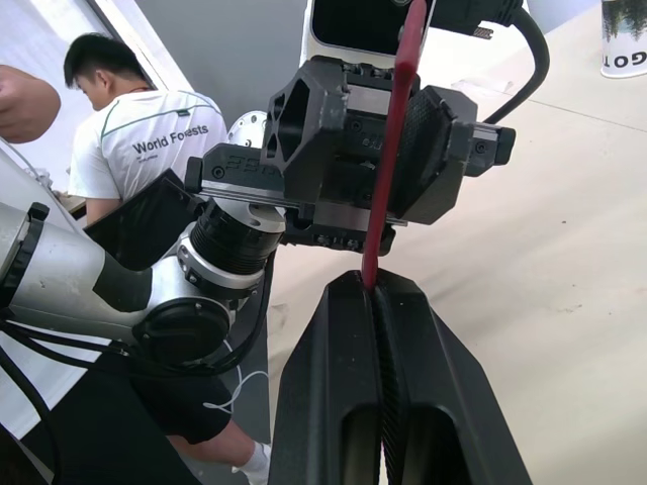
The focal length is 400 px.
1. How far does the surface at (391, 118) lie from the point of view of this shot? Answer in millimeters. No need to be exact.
83 mm
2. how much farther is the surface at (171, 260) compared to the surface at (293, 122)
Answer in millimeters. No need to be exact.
195 mm
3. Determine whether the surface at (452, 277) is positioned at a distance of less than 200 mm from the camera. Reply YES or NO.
NO
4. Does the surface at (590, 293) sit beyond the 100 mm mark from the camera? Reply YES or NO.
YES
